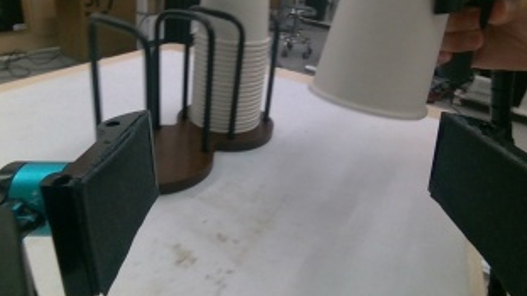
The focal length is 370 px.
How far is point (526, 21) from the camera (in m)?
0.252
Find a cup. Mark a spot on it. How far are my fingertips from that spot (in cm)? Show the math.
Where the fingertips would meet: pixel (291, 153), depth: about 11.4 cm
Cup: pixel (385, 22), depth: about 18.5 cm
Forward = object depth - fingertip depth = 18.5 - 11.4 = 7.1 cm
Right of the fingertips: about 5.4 cm
Down from the fingertips: about -6.1 cm
Total distance = sqrt(forward^2 + right^2 + down^2) = sqrt(7.1^2 + 5.4^2 + (-6.1)^2) = 10.8 cm
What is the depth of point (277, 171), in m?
0.346
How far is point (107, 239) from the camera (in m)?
0.073
